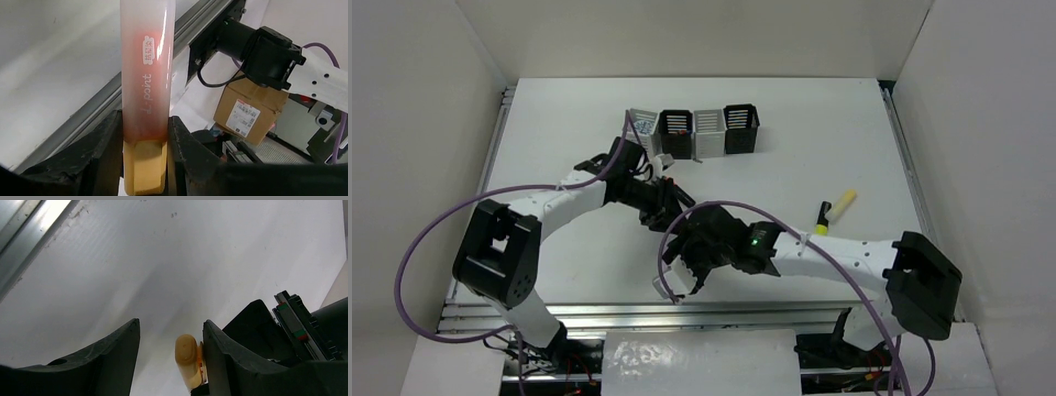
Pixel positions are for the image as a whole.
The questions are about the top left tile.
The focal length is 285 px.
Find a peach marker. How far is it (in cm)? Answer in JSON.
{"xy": [148, 77], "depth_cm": 12.9}
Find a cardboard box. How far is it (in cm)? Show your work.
Location: (250, 110)
Endpoints: (223, 95), (275, 120)
Size in pixels = √((275 - 223)² + (120 - 95)²) = 58 px
Actual size ≈ 16.7 cm
Distance from the camera = focal length · actual size / size in pixels = 285 · 16.7 / 58 = 82.1 cm
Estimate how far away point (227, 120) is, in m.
0.919
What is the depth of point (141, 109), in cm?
13.4
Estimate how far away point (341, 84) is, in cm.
41.9
